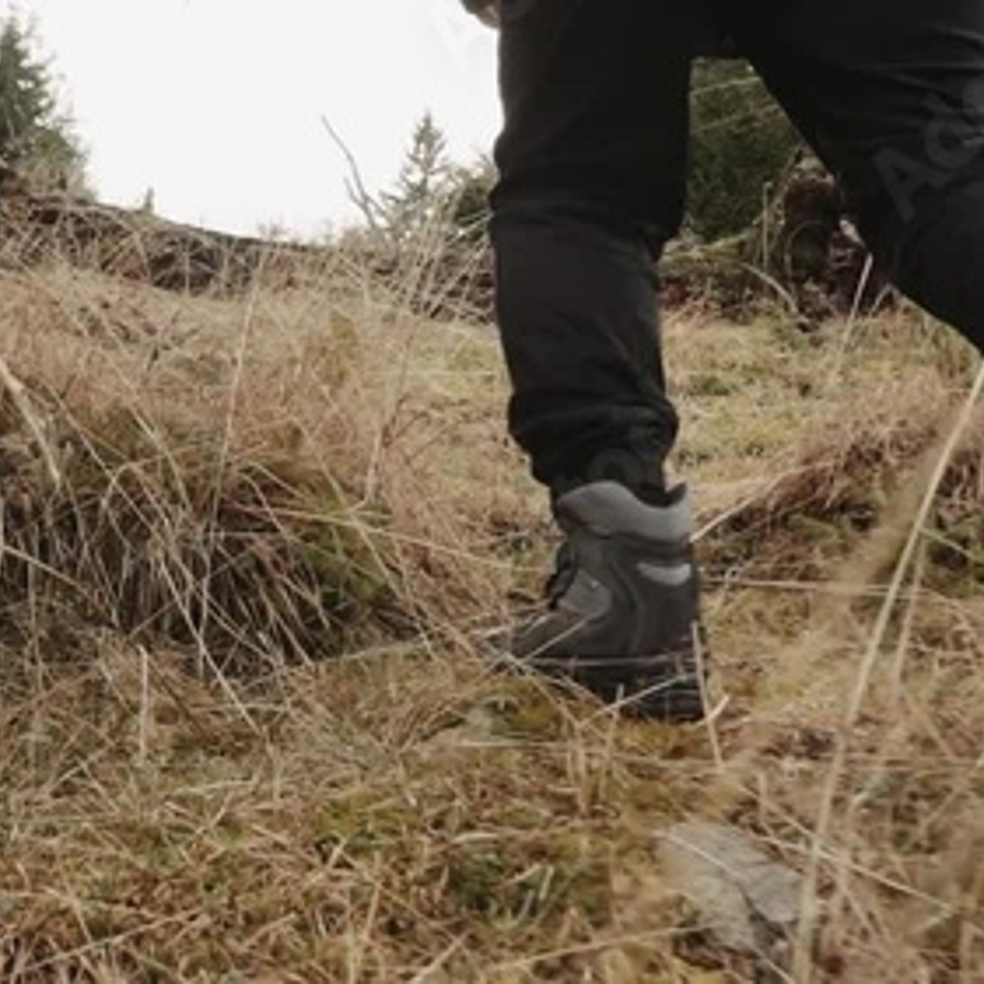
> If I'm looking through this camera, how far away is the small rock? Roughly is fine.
Approx. 1.5m.
